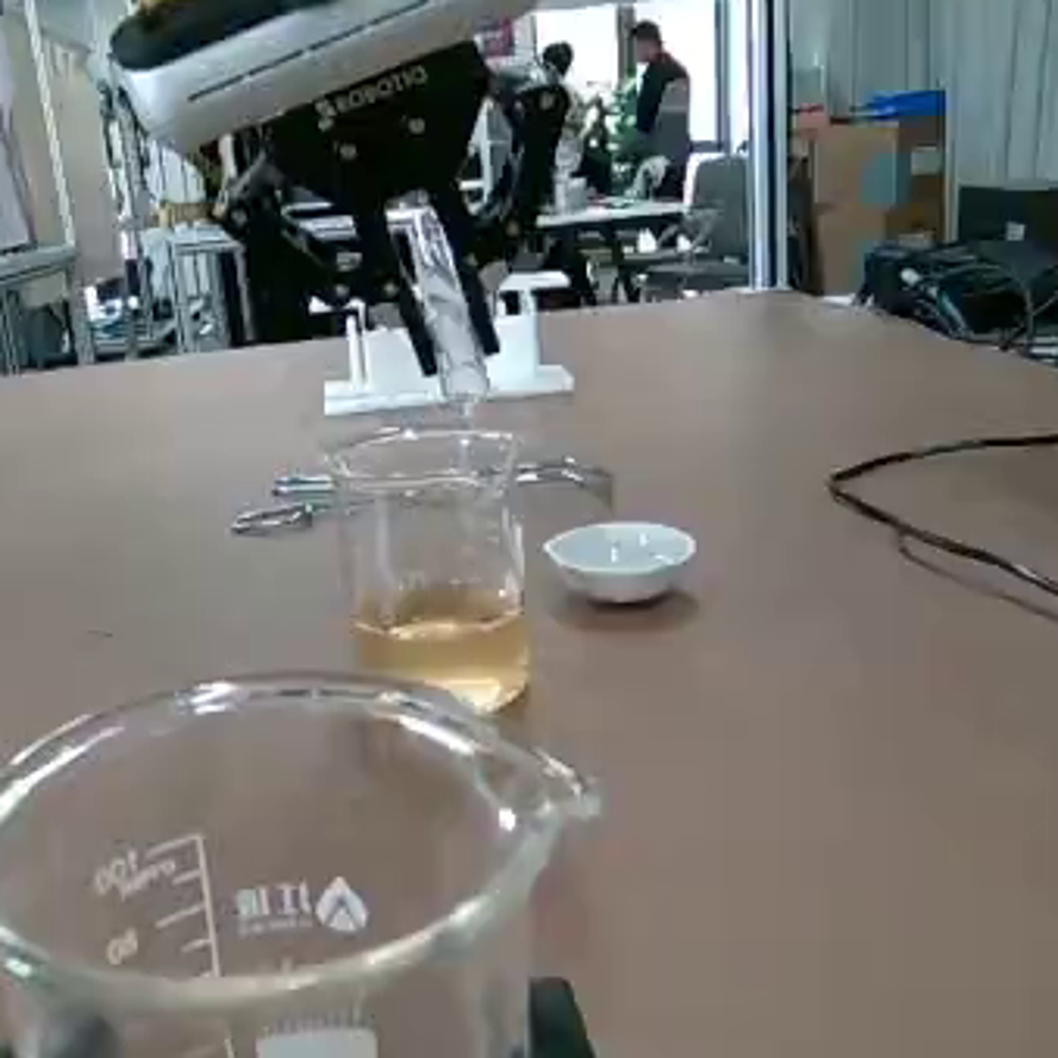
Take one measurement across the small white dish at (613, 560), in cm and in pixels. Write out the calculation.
Physical span ≈ 5.9 cm
Opposite edges: (553, 563), (688, 563)
Apparent span = 688 − 553 = 135 px
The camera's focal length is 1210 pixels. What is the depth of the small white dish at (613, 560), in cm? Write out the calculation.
Depth = focal length × physical span ÷ apparent span = 1210 × 5.9 ÷ 135 = 52.9 cm
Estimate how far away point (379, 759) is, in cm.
15.8
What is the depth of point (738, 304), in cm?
145.1
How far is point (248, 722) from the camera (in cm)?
15.9
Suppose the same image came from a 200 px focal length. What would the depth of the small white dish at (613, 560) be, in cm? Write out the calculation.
Depth = focal length × physical span ÷ apparent span = 200 × 5.9 ÷ 135 = 8.7 cm
